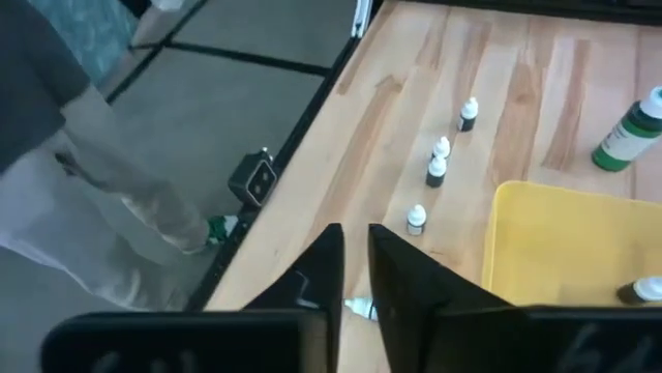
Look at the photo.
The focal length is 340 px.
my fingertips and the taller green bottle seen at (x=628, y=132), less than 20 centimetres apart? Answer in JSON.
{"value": false}
